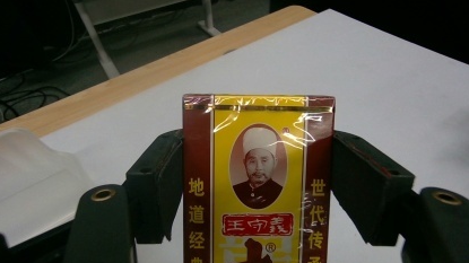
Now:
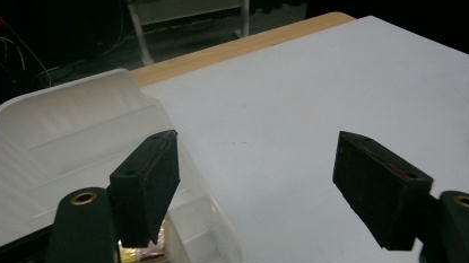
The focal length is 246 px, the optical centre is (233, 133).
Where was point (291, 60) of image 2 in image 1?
[244, 72]
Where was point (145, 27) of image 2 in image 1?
[98, 27]
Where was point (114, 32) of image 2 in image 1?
[65, 34]
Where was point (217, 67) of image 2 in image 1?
[161, 88]
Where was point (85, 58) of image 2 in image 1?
[34, 66]
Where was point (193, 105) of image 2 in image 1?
[131, 143]
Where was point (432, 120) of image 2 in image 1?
[398, 135]
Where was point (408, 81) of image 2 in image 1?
[371, 88]
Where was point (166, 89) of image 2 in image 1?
[100, 124]
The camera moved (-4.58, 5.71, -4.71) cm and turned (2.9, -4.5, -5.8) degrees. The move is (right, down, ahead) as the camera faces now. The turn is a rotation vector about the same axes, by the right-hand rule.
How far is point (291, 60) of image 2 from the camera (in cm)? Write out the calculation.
In image 1: (244, 72)
Lens distortion: small
Without the rotation = (244, 72) rotated by (-2.9, 4.5, 5.8) degrees = (269, 87)
Parallax in y = 87 - 60 = 27 px
Pixels from centre = 87 - 133 = -46 px
Depth = (focal length * move down - pixels from centre * move ahead) / parallax = (246 * 5.71 - (-46) * (-4.71)) / 27 = (1404.66 - 216.66) / 27 = 1188 / 27 = 44.0 cm
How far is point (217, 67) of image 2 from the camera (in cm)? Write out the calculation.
In image 1: (161, 88)
Lens distortion: small
Without the rotation = (161, 88) rotated by (-2.9, 4.5, 5.8) degrees = (186, 96)
Parallax in x = 186 - 217 = -31 px
Pixels from centre = 186 - 233 = -47 px
Depth = (focal length * move right - pixels from centre * move ahead) / parallax = (246 * (-4.58) - (-47) * (-4.71)) / (-31) = (-1126.68 - 221.37) / (-31) = -1348.05 / (-31) = 43.5 cm
